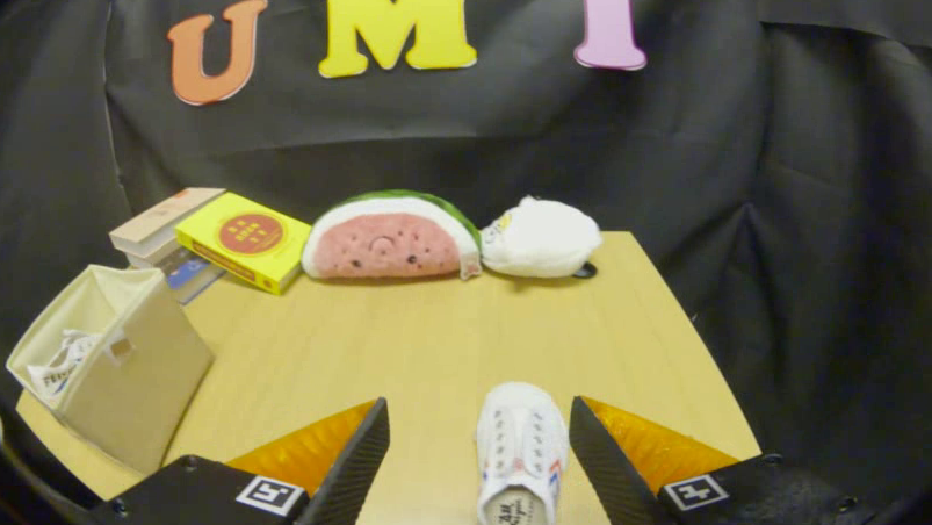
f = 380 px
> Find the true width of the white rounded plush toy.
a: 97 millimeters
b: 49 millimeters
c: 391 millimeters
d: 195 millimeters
d
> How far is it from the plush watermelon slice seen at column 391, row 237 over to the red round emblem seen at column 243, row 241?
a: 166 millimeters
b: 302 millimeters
b
